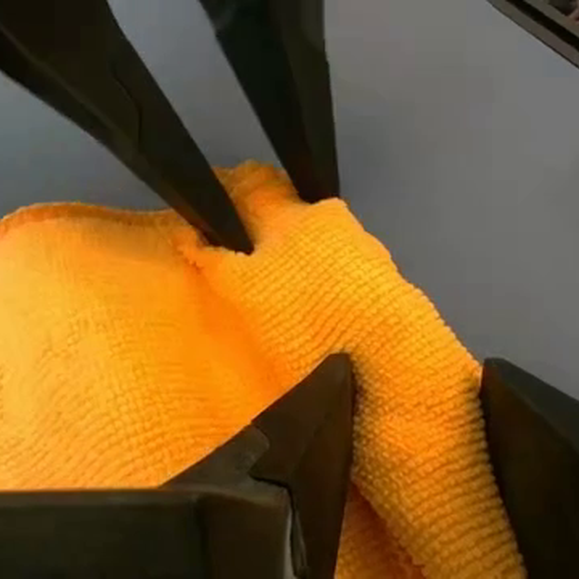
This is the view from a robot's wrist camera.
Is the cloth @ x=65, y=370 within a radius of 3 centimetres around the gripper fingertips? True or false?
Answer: false
